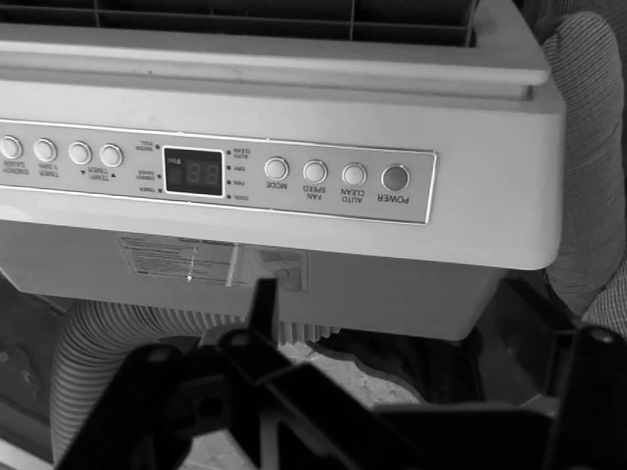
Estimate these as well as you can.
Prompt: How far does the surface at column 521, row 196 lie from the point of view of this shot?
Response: Approximately 12.1 inches.

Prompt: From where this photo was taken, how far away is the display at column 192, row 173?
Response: Approximately 12.6 inches.

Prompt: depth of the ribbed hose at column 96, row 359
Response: Approximately 29.5 inches.

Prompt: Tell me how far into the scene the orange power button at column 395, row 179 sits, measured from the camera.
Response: Approximately 12.2 inches.

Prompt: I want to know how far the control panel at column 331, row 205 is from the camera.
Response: Approximately 12.6 inches.

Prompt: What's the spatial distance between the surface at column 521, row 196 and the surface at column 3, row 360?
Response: Approximately 55.4 inches.

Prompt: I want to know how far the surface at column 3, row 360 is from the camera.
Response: Approximately 49.8 inches.

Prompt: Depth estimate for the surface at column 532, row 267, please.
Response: Approximately 12.8 inches.

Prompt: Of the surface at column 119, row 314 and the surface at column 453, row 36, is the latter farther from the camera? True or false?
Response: False.

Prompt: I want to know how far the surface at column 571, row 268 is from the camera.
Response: Approximately 23.5 inches.

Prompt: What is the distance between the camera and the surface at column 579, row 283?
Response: Approximately 24.1 inches.

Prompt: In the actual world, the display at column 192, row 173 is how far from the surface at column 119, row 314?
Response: Approximately 17.7 inches.

